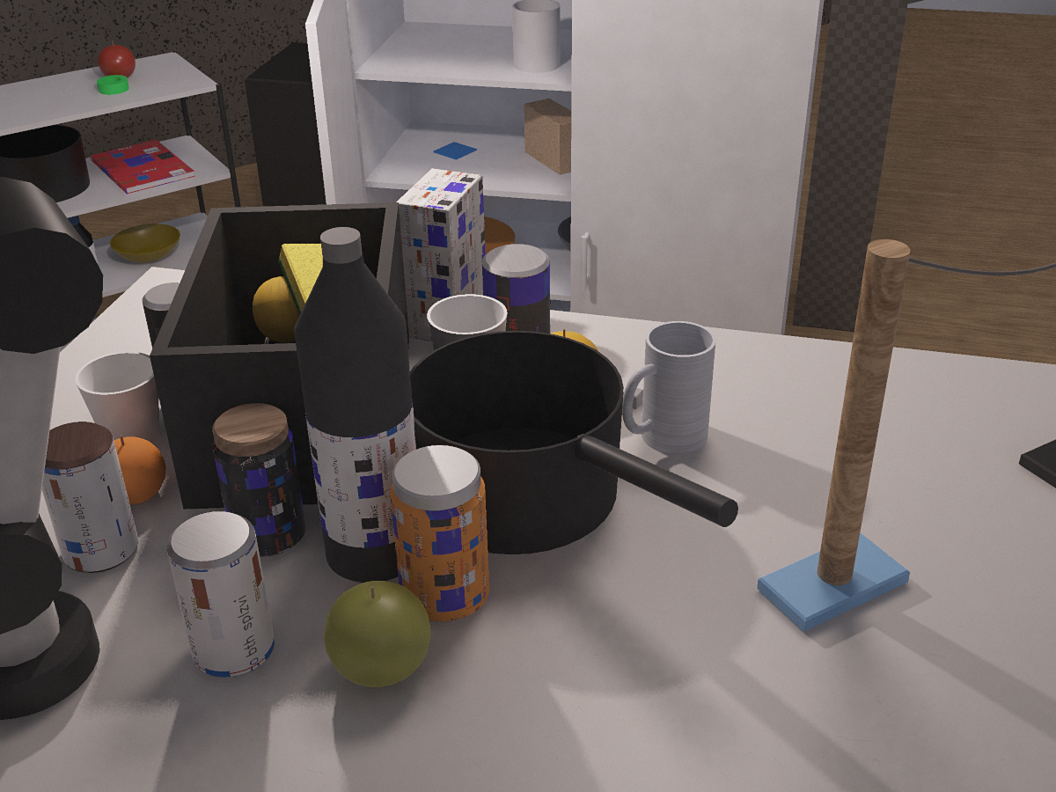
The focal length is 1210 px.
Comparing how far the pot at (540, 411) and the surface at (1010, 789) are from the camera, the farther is the pot at (540, 411).
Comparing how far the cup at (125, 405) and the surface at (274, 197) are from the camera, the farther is the surface at (274, 197).
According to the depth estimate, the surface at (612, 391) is 113 cm from the camera.
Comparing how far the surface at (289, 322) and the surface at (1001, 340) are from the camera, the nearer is the surface at (289, 322).
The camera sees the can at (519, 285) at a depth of 130 cm.
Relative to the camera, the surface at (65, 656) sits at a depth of 94 cm.
